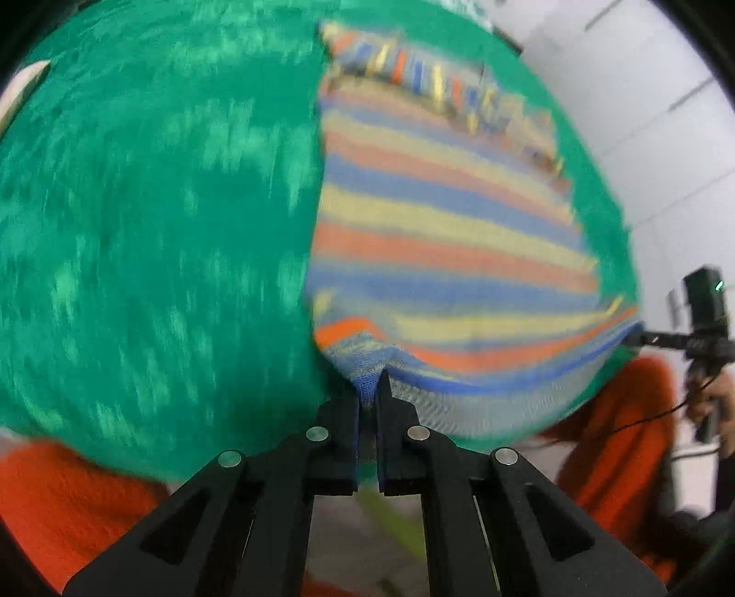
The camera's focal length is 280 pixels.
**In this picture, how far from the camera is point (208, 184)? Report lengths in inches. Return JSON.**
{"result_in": 5.6}

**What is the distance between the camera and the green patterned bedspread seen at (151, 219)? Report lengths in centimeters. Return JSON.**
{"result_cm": 12.4}

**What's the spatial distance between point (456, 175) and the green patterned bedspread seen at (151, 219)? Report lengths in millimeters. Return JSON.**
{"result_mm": 226}

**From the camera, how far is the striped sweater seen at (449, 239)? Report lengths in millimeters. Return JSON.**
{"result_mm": 192}

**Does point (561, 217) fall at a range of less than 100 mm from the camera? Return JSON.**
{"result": false}

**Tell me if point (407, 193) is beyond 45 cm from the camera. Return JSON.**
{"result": false}

